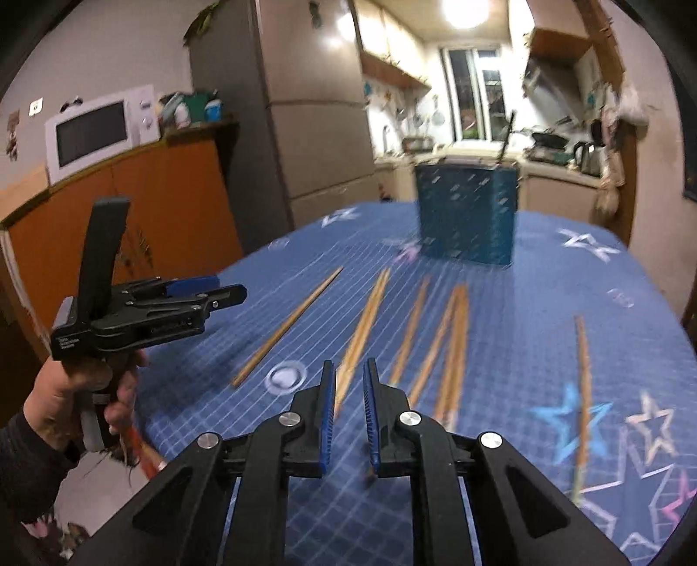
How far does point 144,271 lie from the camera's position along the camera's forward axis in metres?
0.688

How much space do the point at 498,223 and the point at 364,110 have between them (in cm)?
104.6

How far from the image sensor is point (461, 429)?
0.153 metres

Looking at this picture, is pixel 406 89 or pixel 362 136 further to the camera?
pixel 406 89

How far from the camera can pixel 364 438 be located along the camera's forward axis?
162 millimetres

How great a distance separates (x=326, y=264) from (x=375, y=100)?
258.1cm

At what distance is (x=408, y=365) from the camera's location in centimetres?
21.4

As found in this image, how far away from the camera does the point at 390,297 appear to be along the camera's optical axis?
0.310m

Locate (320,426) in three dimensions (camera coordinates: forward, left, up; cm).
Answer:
(8.0, 0.9, -4.2)

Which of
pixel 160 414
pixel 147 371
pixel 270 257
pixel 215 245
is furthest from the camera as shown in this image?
pixel 215 245

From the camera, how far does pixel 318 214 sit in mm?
944

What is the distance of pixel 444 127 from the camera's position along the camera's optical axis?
264.6cm

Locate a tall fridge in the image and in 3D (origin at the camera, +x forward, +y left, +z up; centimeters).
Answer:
[314, 122], at (81.5, 12.0, 62.6)

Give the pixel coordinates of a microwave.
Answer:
(98, 131)

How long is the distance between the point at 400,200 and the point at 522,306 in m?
1.540

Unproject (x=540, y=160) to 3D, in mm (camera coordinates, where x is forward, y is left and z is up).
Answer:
(1365, -1383, 972)

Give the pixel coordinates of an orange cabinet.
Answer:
(131, 218)

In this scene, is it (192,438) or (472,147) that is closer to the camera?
(192,438)

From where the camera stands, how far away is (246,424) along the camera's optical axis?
182 mm

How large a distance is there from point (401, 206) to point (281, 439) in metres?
0.713
